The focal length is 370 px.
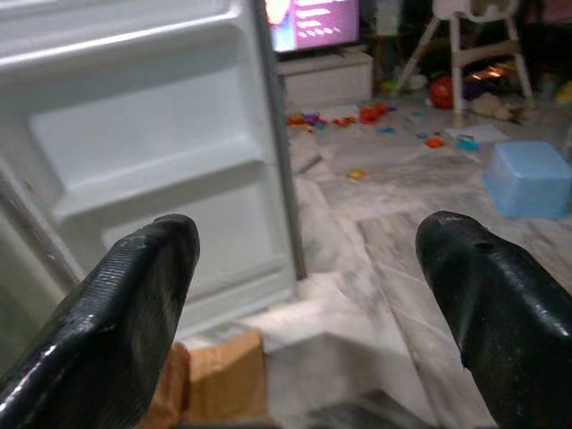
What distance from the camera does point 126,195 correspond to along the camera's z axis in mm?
523

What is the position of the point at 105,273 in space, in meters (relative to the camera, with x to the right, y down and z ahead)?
(-0.033, 0.011, 0.065)

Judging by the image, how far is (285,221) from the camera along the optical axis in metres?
0.640

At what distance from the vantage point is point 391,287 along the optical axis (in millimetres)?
1126

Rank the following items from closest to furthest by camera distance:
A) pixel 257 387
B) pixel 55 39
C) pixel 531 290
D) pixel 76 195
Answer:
pixel 531 290 < pixel 55 39 < pixel 76 195 < pixel 257 387

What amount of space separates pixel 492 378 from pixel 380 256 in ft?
3.940

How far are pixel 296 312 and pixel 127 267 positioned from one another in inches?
41.71

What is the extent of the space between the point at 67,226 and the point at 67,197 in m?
0.043

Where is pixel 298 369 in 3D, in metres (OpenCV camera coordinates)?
(0.026, 0.404, 0.948)

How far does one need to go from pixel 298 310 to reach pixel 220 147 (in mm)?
680

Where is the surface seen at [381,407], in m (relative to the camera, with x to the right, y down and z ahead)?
(0.218, 0.456, 0.859)

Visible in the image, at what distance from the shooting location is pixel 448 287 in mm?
86

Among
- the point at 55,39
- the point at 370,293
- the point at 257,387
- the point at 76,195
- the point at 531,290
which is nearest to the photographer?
the point at 531,290

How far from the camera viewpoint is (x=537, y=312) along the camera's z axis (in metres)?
0.061

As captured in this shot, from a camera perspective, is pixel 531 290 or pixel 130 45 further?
pixel 130 45

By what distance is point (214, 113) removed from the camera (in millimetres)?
526

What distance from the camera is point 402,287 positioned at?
1121 millimetres

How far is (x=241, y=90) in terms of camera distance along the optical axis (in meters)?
0.518

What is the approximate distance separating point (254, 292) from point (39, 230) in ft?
1.256

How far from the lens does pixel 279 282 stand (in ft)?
2.431

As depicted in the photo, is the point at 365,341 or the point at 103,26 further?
the point at 365,341

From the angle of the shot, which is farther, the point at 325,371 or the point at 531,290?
the point at 325,371

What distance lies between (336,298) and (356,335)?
137 millimetres
